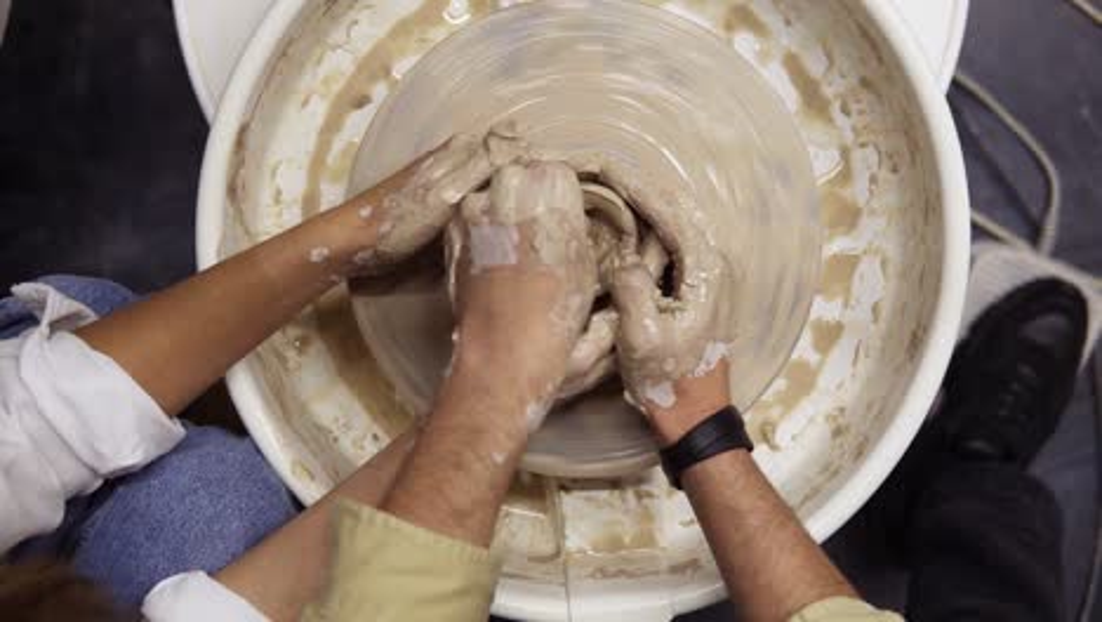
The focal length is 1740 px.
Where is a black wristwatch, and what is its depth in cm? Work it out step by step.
Pixel: (705, 444)
Edge pixels: (662, 470), (742, 422)
Apparent size = √((742 - 662)² + (470 - 422)²) = 93 px
True size ≈ 5.9 cm
Depth = focal length × true size / apparent size = 1740 × 5.9 / 93 = 110.4 cm
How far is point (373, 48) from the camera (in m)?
1.262
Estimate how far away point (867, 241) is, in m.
1.245
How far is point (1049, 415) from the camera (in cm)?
165.9
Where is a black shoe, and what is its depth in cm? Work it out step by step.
Pixel: (992, 396)
Edge pixels: (881, 536), (1077, 290)
Apparent size = √((1077 - 881)² + (536 - 290)²) = 315 px
True size ≈ 30.2 cm
Depth = focal length × true size / apparent size = 1740 × 30.2 / 315 = 166.8 cm
